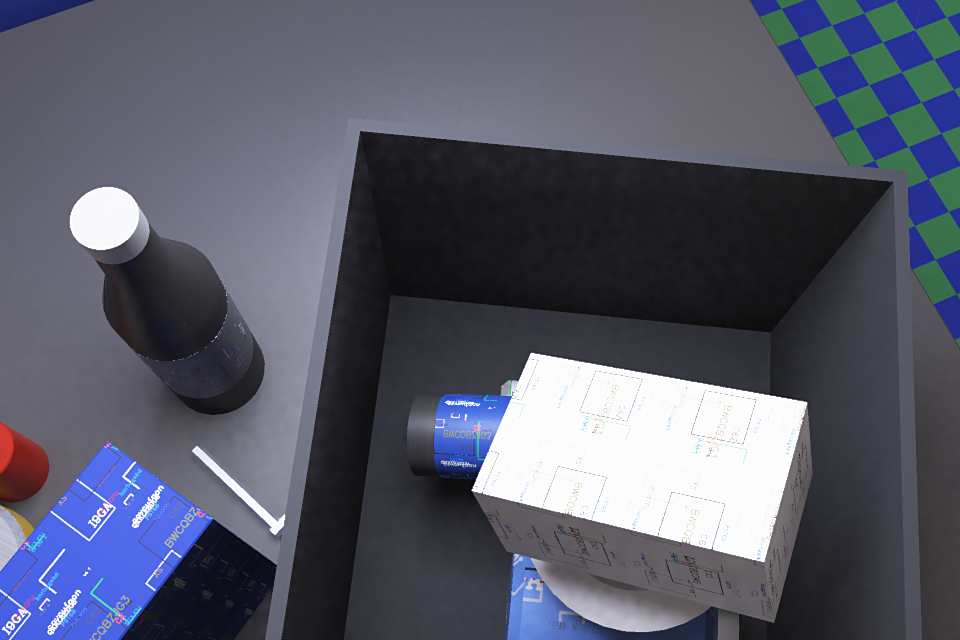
**what depth is the box located at (651, 481) at
A. 29.4 centimetres
B. 19.1 centimetres
C. 45.1 centimetres**
C.

**what depth is the spot at pixel (617, 319) at
A. 15.5 centimetres
B. 71.0 centimetres
C. 33.1 centimetres
D. 152.1 centimetres**
B.

**what depth is the hex key located at (239, 490) at
A. 94.2 centimetres
B. 47.1 centimetres
C. 33.4 centimetres
D. 66.6 centimetres**
D.

